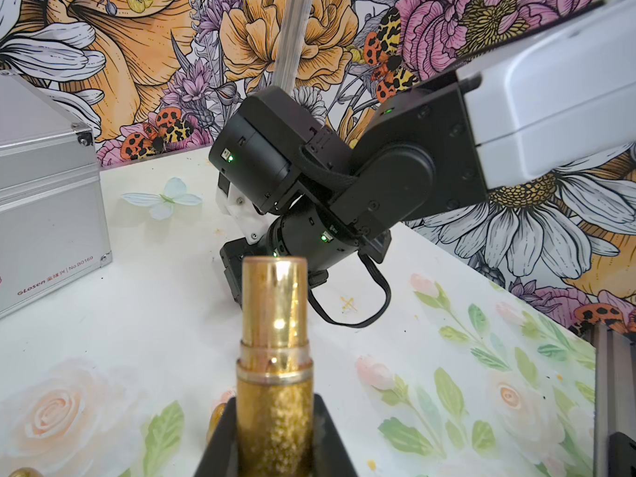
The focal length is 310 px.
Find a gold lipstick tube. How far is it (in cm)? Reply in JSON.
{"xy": [276, 395], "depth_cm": 7.2}
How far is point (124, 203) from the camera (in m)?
0.481
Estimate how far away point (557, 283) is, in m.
0.526
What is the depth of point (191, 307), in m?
0.369
